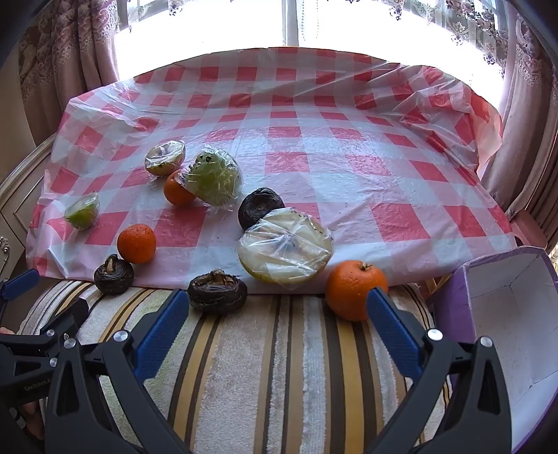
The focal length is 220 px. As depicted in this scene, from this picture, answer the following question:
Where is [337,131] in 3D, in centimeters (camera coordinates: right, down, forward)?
(10.7, -17.9, 35.4)

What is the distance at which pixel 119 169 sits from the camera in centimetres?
30.9

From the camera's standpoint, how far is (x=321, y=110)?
455 millimetres

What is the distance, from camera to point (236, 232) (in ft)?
0.640

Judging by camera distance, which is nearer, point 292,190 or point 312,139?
point 292,190

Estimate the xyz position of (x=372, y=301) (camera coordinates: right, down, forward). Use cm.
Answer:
(4.8, 3.6, 9.9)

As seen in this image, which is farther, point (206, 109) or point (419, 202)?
point (206, 109)

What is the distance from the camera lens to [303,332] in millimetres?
120

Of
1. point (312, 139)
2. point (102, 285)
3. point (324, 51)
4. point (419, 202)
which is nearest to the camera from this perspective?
point (102, 285)

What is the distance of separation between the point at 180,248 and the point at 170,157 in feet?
0.456

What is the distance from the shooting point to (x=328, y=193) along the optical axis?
0.228m

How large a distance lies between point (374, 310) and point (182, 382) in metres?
0.109

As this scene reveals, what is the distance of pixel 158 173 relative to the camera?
249 mm

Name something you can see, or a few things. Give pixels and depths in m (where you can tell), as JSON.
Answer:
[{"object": "open purple cardboard box", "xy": [506, 304]}, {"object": "striped terry towel", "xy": [279, 367], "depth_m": 0.098}, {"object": "smooth stemmed orange mandarin", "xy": [354, 288], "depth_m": 0.124}]

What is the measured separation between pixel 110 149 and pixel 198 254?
1.326ft

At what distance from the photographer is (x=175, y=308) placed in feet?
0.302

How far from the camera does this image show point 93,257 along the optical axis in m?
0.175

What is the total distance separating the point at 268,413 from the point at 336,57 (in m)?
0.740
